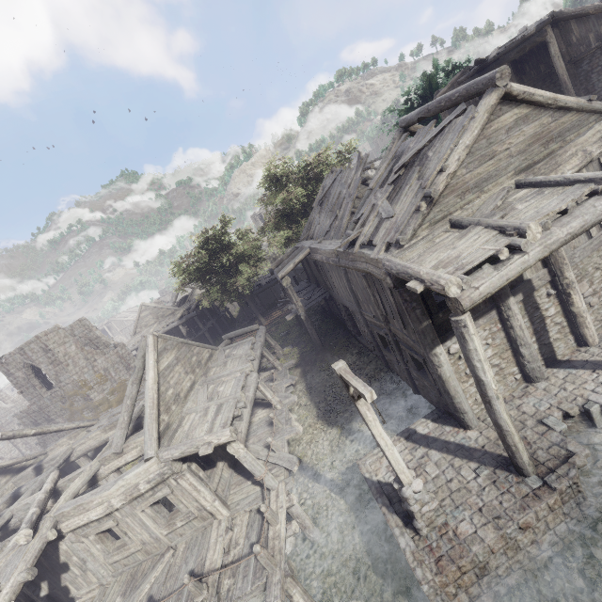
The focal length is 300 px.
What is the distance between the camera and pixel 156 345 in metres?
12.7

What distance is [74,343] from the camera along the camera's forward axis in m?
25.3

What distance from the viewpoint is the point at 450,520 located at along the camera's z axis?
24.0ft

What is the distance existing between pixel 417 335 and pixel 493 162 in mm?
5315

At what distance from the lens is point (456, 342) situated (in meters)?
9.07

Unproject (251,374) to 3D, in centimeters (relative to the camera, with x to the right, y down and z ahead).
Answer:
(-226, 338, 1377)

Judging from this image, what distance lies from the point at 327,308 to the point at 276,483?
44.0 ft

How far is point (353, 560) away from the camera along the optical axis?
29.9ft

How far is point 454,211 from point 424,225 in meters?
1.01

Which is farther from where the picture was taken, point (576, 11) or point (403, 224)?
point (576, 11)

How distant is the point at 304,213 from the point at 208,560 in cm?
2504

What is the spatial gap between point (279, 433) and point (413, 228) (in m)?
9.64

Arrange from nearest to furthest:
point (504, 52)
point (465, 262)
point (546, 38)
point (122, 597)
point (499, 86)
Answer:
point (465, 262) < point (499, 86) < point (122, 597) < point (546, 38) < point (504, 52)

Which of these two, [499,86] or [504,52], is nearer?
[499,86]

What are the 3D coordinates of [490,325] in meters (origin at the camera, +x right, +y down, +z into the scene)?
(5.74, 0.76, 9.12)

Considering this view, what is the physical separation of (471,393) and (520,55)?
2458 cm

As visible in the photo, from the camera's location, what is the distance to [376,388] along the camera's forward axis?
14570 millimetres

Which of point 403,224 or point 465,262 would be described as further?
point 403,224

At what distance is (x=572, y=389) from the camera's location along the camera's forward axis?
8641mm

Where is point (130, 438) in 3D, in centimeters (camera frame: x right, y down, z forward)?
(-709, 572, 1249)

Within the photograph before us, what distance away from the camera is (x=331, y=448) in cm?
1306

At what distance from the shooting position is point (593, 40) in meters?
18.4

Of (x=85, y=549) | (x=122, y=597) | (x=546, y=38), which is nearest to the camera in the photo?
(x=122, y=597)
